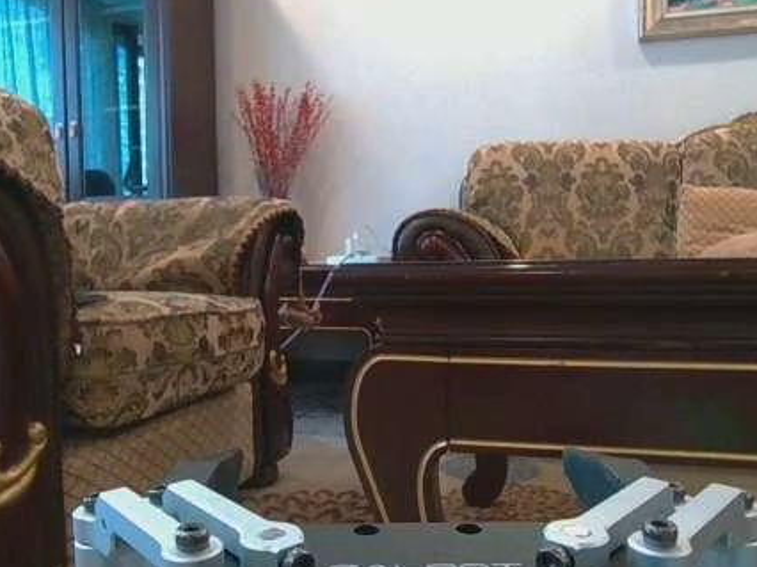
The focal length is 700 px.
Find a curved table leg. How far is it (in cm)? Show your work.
Position in the image: (395, 391)
Edge pixels: (349, 437), (445, 437)
Apparent span = 445 - 349 = 96 px
Physical span ~ 10.9 cm
Distance from the camera = focal length * physical span / apparent span = 700 * 10.9 / 96 = 79.5 cm
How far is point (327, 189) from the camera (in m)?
2.964
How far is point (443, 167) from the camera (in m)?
2.829
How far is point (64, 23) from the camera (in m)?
2.822
